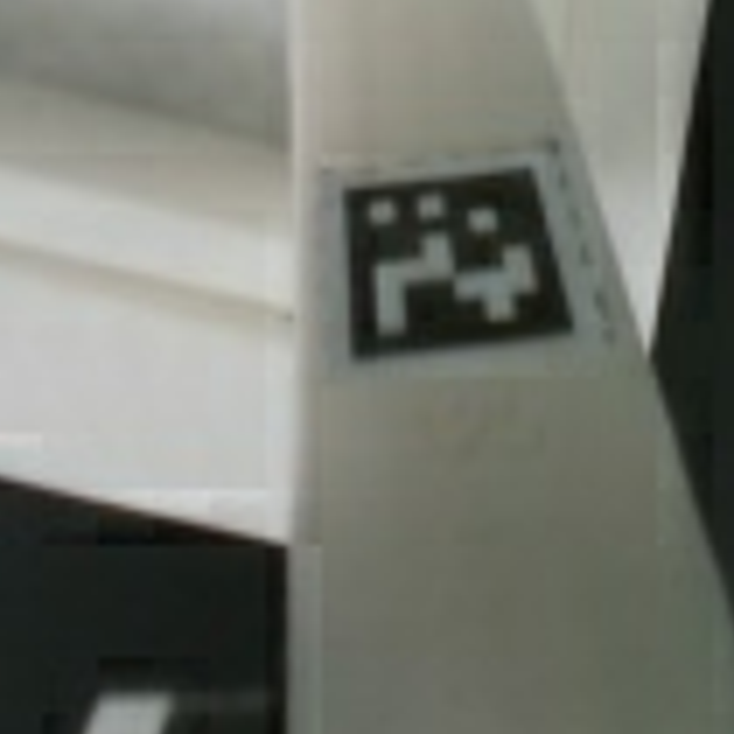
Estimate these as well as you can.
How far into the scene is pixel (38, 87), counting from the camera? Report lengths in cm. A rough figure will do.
20
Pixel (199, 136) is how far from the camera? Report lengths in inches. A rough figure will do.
8
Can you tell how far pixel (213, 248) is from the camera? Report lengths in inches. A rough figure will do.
7
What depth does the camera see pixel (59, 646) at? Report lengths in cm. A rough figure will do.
23
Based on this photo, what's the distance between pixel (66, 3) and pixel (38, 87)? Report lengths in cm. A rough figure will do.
1
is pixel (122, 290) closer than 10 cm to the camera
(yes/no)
no
